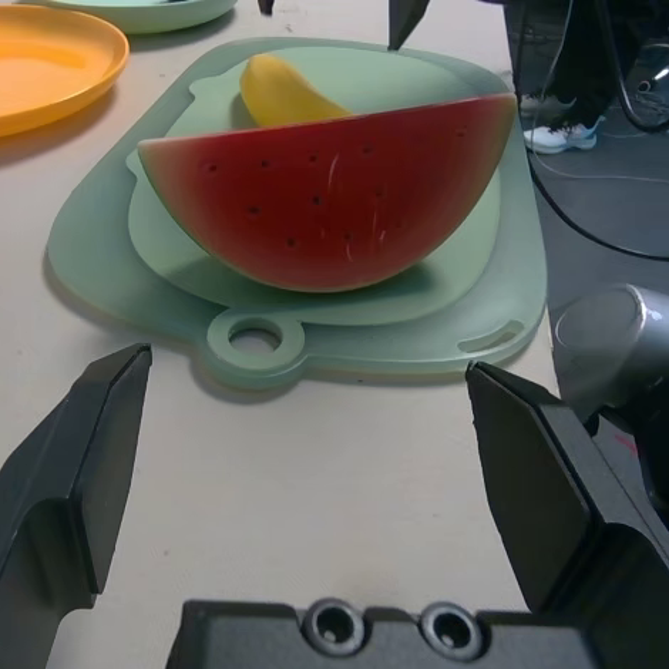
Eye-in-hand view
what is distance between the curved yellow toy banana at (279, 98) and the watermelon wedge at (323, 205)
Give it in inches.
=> 5.3
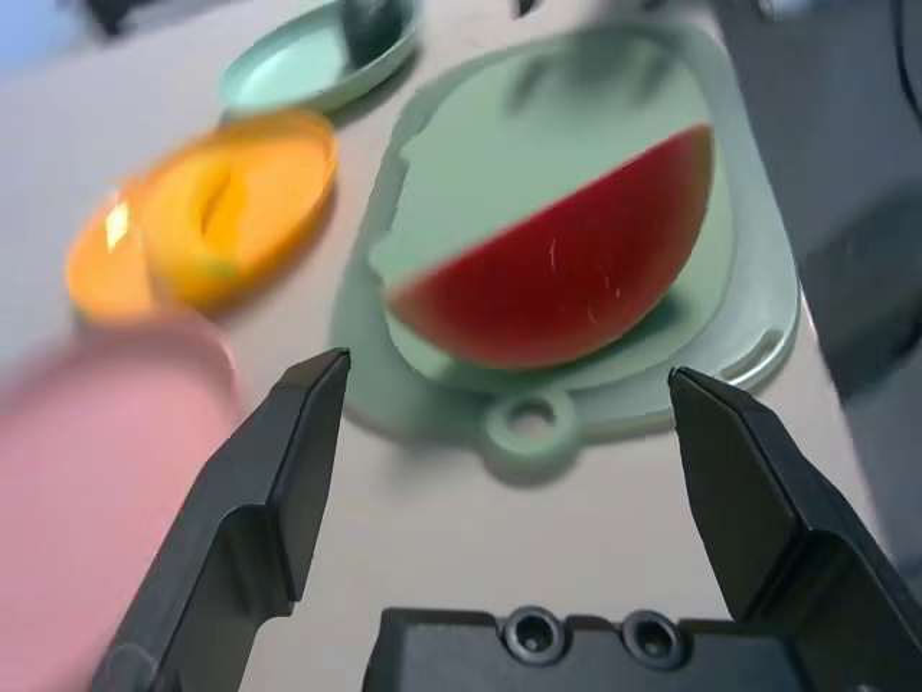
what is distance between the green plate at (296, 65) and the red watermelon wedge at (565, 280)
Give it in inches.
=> 17.4
